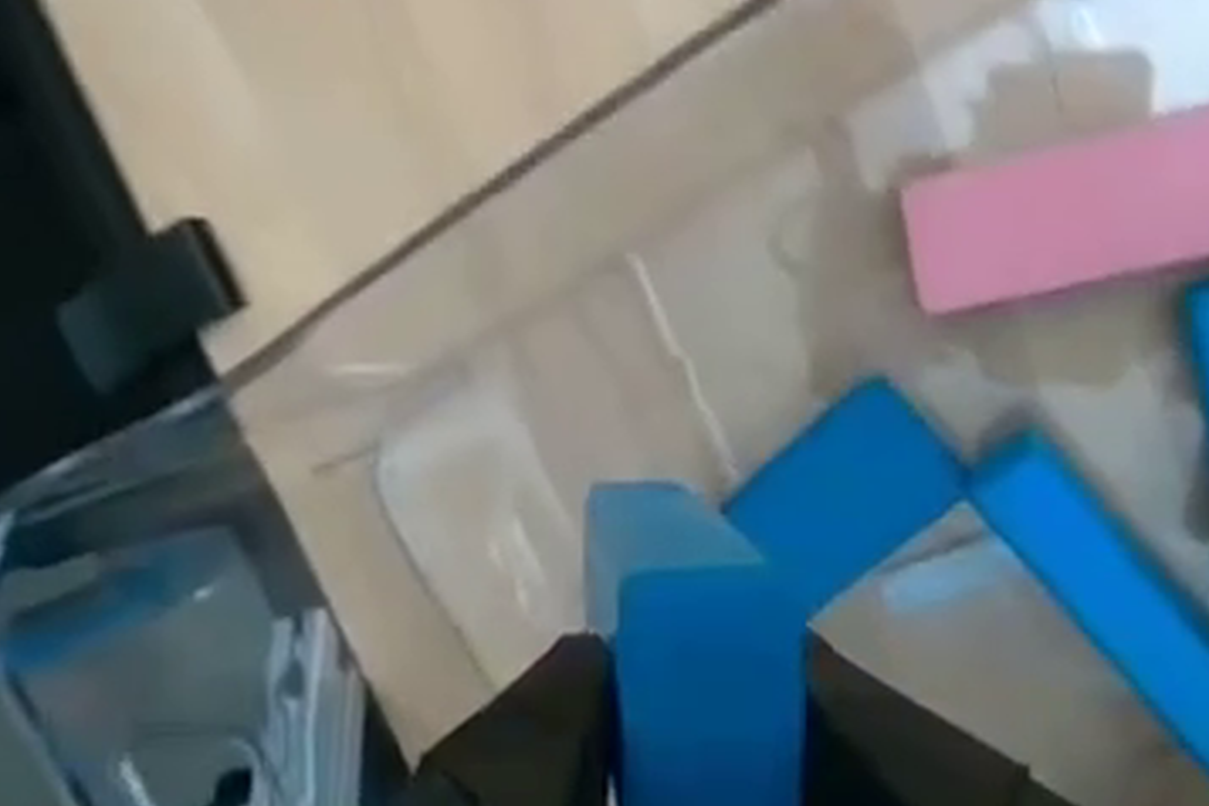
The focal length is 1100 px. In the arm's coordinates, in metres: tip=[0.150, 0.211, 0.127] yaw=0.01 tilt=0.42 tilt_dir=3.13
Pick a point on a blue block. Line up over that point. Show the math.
Blue block: at (699, 709)
Going straight down, the gripper lands at: (707, 669)
Gap right in the image ≈ 0.006 m
Gap up in the image ≈ 0.008 m, ignoring height (the point only appears below the landing spot because of the viewpoint)
Image right, in the arm's axes = (cos(yaw), sin(yaw)) = (cos(0.01), sin(0.01)) = (1.000, 0.010)
Image up, in the arm's axes = (-sin(yaw), cos(yaw)) = (-0.010, 1.000)
Move = gap right × image right + gap up × image up = 0.006 × (1.000, 0.010) + 0.008 × (-0.010, 1.000) = (0.006, 0.008) m
Goal = tip + move = (0.150, 0.211) + (0.006, 0.008) = (0.156, 0.219) m
Distance to move = √(0.006² + 0.008²) = 0.010 m
Lined up before the move (within 0.02 m)? 0.010 < 0.02, so yes
